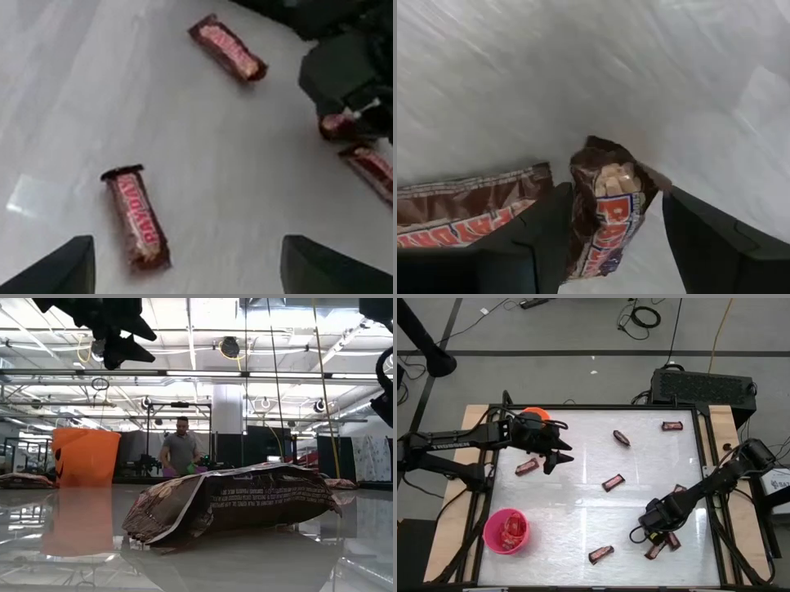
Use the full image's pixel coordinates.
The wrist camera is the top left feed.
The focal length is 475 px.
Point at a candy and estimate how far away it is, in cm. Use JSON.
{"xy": [136, 218], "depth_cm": 36.0}
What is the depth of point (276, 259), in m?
0.405
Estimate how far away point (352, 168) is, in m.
0.502
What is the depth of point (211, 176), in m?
0.431
